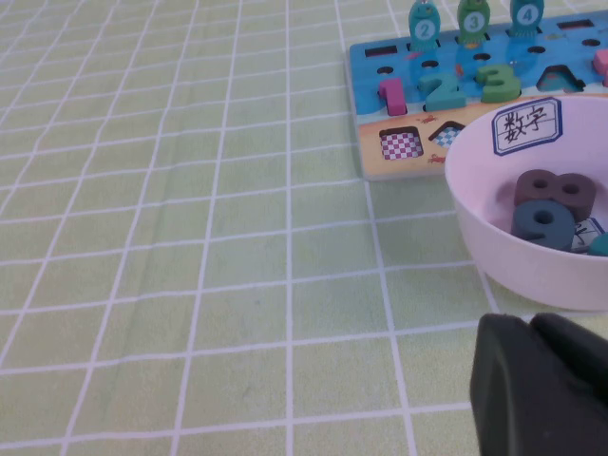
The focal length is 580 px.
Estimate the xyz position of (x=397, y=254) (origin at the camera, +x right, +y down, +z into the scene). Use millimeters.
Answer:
(48, 11, 301)

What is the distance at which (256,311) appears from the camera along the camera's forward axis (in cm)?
28.7

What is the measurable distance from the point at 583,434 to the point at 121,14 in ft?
2.139

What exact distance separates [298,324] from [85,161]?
228 millimetres

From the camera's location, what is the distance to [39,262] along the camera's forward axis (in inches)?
13.41

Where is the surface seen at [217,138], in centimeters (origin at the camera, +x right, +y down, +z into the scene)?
(-6.3, -6.8, 41.2)

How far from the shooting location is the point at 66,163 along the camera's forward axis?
0.416 m

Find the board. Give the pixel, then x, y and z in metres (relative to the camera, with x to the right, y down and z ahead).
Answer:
(367, 56), at (0.049, -0.142, 0.463)

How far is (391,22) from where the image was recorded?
50.8 cm

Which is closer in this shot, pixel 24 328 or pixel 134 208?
pixel 24 328

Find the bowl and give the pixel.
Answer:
(476,199)

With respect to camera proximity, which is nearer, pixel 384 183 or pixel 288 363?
pixel 288 363

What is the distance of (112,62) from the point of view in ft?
1.757

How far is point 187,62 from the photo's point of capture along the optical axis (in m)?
0.511

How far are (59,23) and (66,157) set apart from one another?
28.6cm

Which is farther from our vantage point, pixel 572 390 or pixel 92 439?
pixel 92 439

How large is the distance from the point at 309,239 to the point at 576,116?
153mm

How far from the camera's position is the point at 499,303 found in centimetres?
26.8

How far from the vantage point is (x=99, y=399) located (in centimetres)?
26.3
